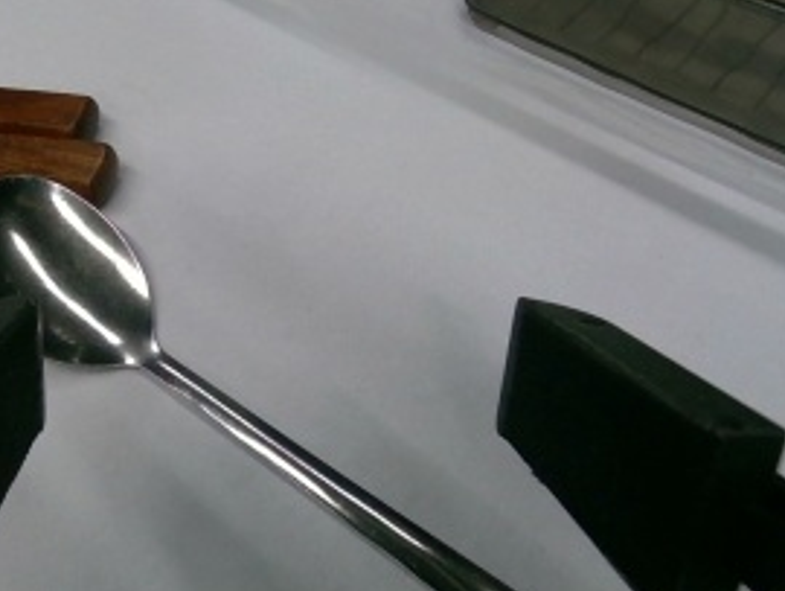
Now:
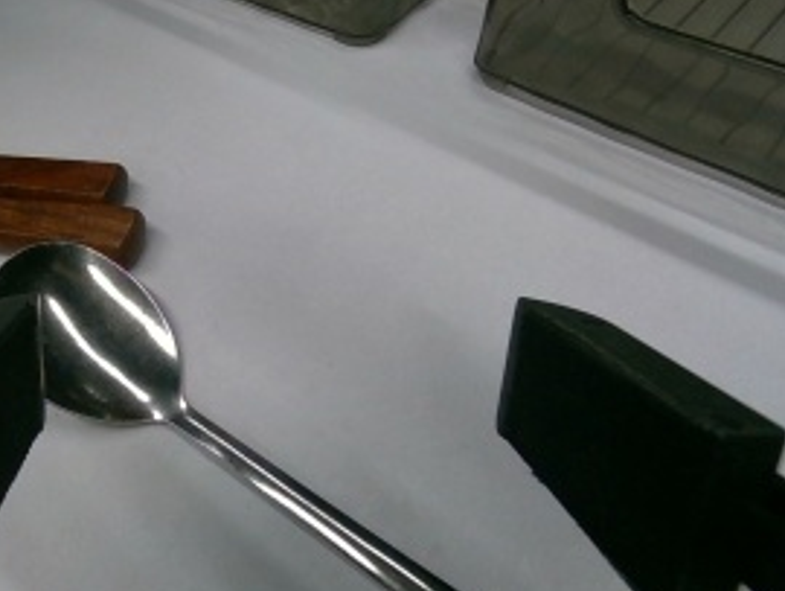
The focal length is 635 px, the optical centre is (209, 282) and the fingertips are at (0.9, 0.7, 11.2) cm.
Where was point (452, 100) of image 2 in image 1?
[440, 40]
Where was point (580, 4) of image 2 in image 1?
out of view
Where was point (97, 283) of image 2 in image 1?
[66, 221]
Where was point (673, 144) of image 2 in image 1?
[663, 90]
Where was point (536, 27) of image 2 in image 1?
out of view
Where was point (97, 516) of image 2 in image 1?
[62, 466]
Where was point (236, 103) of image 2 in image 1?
[215, 36]
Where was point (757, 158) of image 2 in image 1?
[747, 107]
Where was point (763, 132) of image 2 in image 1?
[755, 78]
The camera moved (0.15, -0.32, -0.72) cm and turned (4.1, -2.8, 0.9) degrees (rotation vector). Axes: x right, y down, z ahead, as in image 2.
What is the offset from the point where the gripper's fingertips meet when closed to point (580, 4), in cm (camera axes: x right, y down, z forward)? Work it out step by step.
In image 1: out of view, so can't triangulate
Depth ~ 15.9 cm
Right of the camera = (x - centre x) * depth / focal length = (580 - 209) * 15.9 / 635 = 9.3 cm
Down from the camera = (y - centre y) * depth / focal length = (4 - 282) * 15.9 / 635 = -7.0 cm
Offset = (right, down, depth) - fingertips = (9.3, -7.0, 15.9) - (0.9, 0.7, 11.2) = (8.4, -7.7, 4.7) cm
Would closing now pinch that exact spot? no
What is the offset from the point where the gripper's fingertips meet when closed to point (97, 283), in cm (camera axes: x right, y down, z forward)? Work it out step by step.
In image 1: (66, 221)
Lens distortion: small
Corrected for the turn = (66, 221) rotated by (-4.1, 2.8, -0.9) degrees = (98, 269)
Shift in y = 269 - 283 = -14 px
Pixels from centre = 269 - 282 = -13 px
Depth = (focal length * move down - pixels from centre * move ahead) / shift = (635 * (-0.32) - (-13) * (-0.72)) / (-14) = (-203.2 - 9.36) / (-14) = -212.56 / (-14) = 15.2 cm
Right of the camera = (x - centre x) * depth / focal length = (97 - 209) * 15.2 / 635 = -2.7 cm
Down from the camera = (y - centre y) * depth / focal length = (283 - 282) * 15.2 / 635 = 0.0 cm
Offset = (right, down, depth) - fingertips = (-2.7, 0.0, 15.2) - (0.9, 0.7, 11.2) = (-3.6, -0.7, 4.0) cm
Would closing now pinch that exact spot? no
